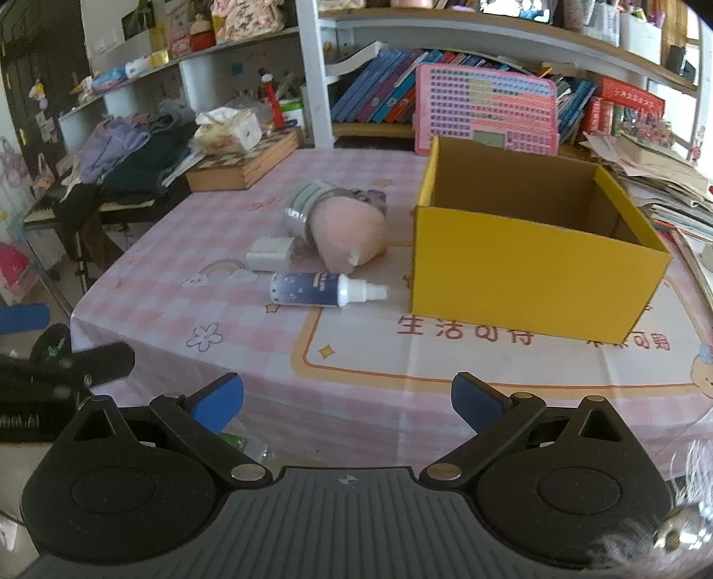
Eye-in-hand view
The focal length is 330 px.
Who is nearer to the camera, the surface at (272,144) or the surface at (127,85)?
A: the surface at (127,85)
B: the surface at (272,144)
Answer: B
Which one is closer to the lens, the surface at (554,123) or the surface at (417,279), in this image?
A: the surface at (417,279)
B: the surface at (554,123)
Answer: A
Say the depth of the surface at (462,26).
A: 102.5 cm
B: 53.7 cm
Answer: B
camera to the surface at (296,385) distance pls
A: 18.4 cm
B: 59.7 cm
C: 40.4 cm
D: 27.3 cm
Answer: D
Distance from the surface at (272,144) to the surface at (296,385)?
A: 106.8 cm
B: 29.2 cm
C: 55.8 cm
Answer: C
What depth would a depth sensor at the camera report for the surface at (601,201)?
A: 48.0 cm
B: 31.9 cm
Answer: B
